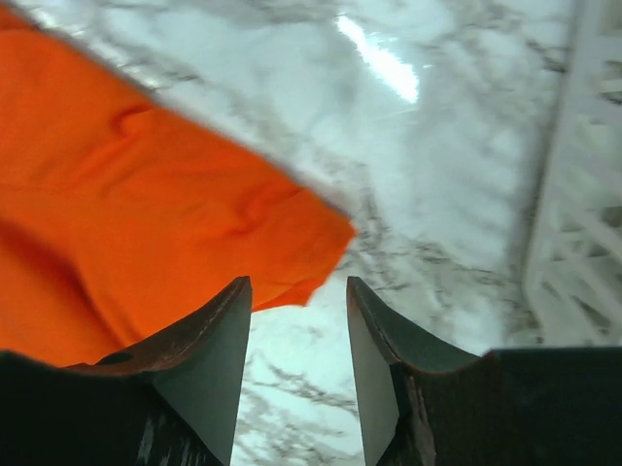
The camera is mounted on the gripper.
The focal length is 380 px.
In the gripper's forward direction, the gap from the tips to the white basket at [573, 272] measures 1 inch.
Centering the tool tip on the fabric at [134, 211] calls for a sideways translation of 4 inches to the left.
To be in line with the white basket, the fingertips should slide 5 inches to the right.
The fingertips would come level with the fabric after a forward move of 3 inches.
